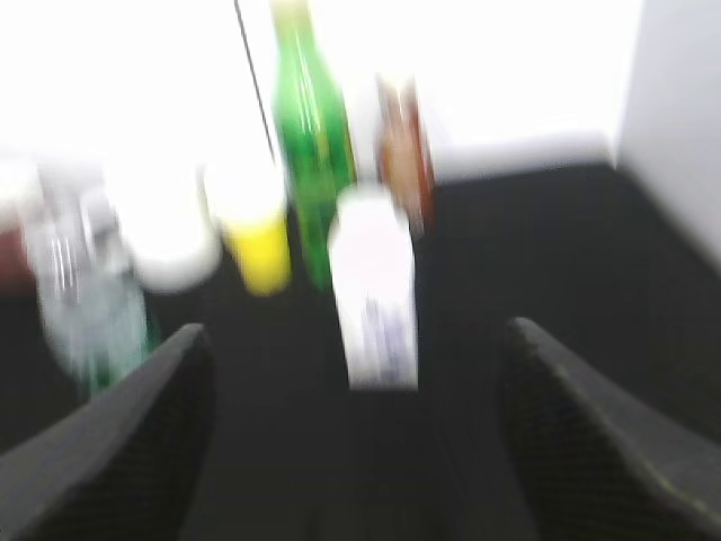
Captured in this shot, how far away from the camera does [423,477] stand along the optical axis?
352 mm

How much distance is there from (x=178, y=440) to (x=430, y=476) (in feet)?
0.939

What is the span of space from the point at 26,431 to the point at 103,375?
62 mm

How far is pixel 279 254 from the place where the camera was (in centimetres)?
50.3

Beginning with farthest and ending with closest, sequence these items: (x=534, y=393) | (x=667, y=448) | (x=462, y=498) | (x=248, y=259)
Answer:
(x=248, y=259), (x=462, y=498), (x=534, y=393), (x=667, y=448)

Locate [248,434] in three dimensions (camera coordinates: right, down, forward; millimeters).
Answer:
(-80, 129, 388)

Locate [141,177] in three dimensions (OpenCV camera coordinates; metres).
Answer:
(-0.199, -0.065, 0.498)

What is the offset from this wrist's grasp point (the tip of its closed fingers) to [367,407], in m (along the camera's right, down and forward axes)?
(0.005, 0.087, 0.274)

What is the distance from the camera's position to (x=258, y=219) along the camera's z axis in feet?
1.564

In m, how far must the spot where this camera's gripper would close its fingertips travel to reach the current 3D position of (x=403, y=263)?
0.252

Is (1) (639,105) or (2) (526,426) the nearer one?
(2) (526,426)

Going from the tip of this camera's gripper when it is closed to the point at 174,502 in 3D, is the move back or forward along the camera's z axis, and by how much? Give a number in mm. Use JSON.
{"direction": "back", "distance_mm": 24}

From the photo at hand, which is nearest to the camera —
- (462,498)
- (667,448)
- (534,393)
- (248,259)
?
(667,448)

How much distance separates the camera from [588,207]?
1.780 ft

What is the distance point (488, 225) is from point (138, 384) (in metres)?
0.476

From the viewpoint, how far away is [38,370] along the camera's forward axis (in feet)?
1.499

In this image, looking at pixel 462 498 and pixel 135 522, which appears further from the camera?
pixel 462 498

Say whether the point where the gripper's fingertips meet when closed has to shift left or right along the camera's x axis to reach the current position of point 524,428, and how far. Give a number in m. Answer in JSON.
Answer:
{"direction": "right", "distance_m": 0.032}

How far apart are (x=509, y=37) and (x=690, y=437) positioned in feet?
1.820

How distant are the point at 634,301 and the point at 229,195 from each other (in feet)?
1.139

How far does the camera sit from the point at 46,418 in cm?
41.8

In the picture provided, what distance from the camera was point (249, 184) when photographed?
1.607 feet

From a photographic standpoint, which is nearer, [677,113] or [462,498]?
[462,498]

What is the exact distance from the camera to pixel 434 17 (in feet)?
1.806

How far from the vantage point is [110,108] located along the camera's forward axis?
0.602 meters

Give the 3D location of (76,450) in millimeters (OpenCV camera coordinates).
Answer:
(-37, 26, 73)

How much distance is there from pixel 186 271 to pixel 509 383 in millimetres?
443
